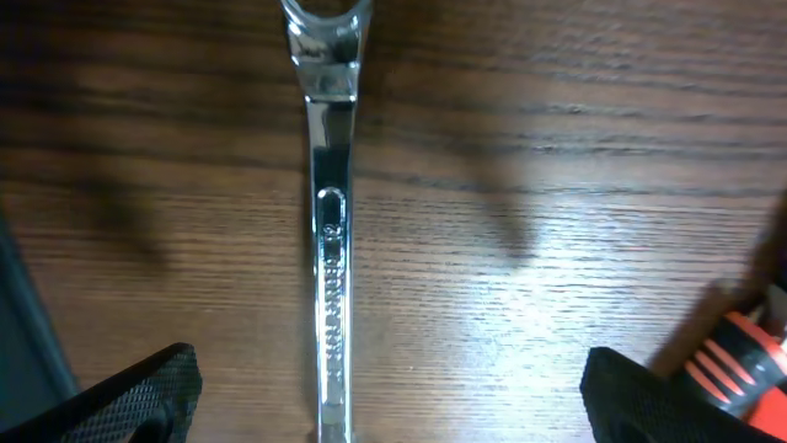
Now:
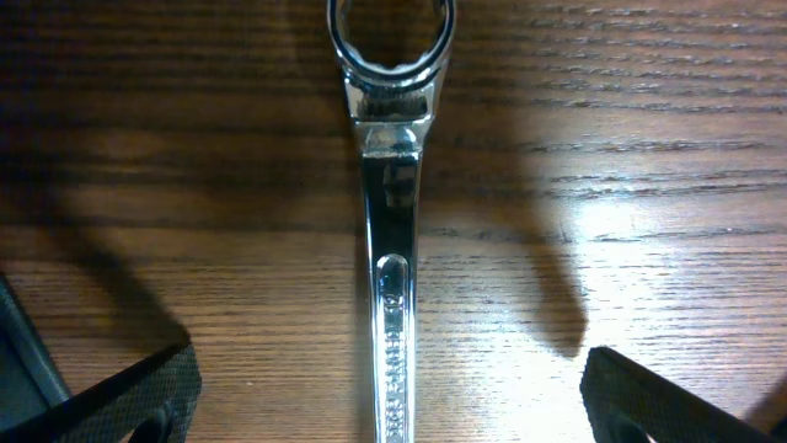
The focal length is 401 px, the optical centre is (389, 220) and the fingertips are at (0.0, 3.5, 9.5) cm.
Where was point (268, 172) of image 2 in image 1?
[231, 111]
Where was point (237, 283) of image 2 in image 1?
[201, 212]
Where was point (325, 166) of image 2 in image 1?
[278, 108]
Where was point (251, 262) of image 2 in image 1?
[213, 193]
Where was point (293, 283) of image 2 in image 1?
[249, 215]
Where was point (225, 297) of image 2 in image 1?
[190, 225]
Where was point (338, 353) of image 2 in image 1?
[288, 285]
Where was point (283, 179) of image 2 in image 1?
[242, 117]
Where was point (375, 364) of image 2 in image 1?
[317, 297]
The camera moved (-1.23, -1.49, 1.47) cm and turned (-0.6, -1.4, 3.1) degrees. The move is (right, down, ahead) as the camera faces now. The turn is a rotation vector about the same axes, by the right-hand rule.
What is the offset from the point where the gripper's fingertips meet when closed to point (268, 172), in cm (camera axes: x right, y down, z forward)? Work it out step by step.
Same point in image 1: (231, 111)
Lens distortion: small
With the camera's turn undone = (231, 111) rotated by (0.6, 1.4, -3.1) degrees = (236, 116)
Shift in y = 116 − 172 = -56 px
Pixels from centre = 116 − 220 = -104 px
Depth = (focal length × move down − pixels from centre × move ahead) ÷ shift = (401 × (-1.49) − (-104) × 1.47) ÷ (-56) = (-597.49 − (-152.88)) ÷ (-56) = -444.61 ÷ (-56) = 7.9 cm
Right of the camera = (x − centre x) × depth ÷ focal length = (268 − 389) × 7.9 ÷ 401 = -2.4 cm
Down from the camera = (y − centre y) × depth ÷ focal length = (172 − 220) × 7.9 ÷ 401 = -0.9 cm
From the fingertips = (right, down, depth) − fingertips = (-2.4, -0.9, 7.9) − (0.0, 3.5, 9.5) = (-2.4, -4.4, -1.6) cm
Between the fingers? no
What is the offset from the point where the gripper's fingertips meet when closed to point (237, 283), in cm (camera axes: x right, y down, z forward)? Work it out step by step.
Same point in image 1: (201, 212)
Lens distortion: small
With the camera's turn undone = (201, 212) rotated by (0.6, 1.4, -3.1) degrees = (213, 218)
Shift in y = 218 − 283 = -65 px
Pixels from centre = 218 − 220 = -2 px
Depth = (focal length × move down − pixels from centre × move ahead) ÷ shift = (401 × (-1.49) − (-2) × 1.47) ÷ (-65) = (-597.49 − (-2.94)) ÷ (-65) = -594.55 ÷ (-65) = 9.1 cm
Right of the camera = (x − centre x) × depth ÷ focal length = (237 − 389) × 9.1 ÷ 401 = -3.4 cm
Down from the camera = (y − centre y) × depth ÷ focal length = (283 − 220) × 9.1 ÷ 401 = 1.4 cm
From the fingertips = (right, down, depth) − fingertips = (-3.4, 1.4, 9.1) − (0.0, 3.5, 9.5) = (-3.4, -2.1, -0.4) cm
Between the fingers? no
